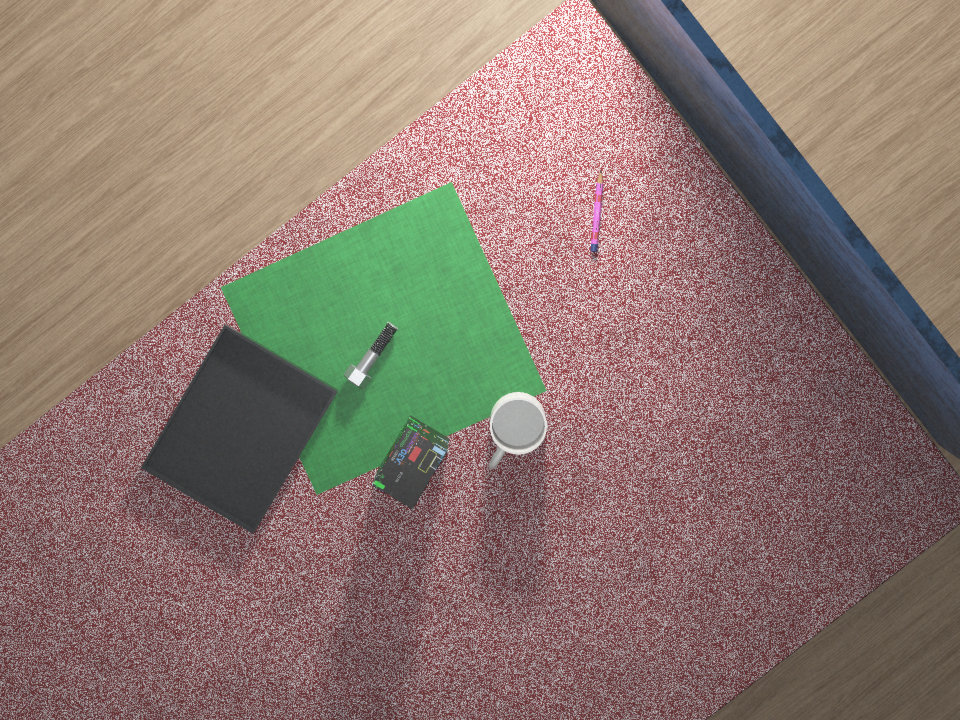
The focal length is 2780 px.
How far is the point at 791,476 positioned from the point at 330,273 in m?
0.717

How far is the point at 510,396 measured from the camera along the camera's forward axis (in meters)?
3.908

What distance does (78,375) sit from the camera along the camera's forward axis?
15.135 ft

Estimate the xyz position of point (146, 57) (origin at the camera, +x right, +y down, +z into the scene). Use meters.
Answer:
(-0.548, -0.497, 4.571)

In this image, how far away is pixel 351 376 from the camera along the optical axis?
392.7 cm

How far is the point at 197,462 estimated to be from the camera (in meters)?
3.967

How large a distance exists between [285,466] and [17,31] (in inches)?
40.82

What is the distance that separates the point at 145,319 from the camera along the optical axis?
4605mm

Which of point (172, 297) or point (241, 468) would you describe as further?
point (172, 297)

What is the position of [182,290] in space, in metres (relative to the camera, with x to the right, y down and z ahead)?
(-0.492, -0.115, 4.601)

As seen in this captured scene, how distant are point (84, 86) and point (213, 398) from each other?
33.13 inches

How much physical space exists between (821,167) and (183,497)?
4.149 ft

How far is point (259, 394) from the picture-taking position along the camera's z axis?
3.958 m

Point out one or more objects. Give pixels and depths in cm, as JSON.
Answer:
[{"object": "mug", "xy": [516, 425], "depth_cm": 395.8}, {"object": "pencil", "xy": [597, 214], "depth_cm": 392.9}]

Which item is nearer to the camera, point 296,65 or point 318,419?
point 318,419

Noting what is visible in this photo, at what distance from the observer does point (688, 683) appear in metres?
3.990

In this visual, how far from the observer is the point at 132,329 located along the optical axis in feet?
15.113

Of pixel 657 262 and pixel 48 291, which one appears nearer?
pixel 657 262
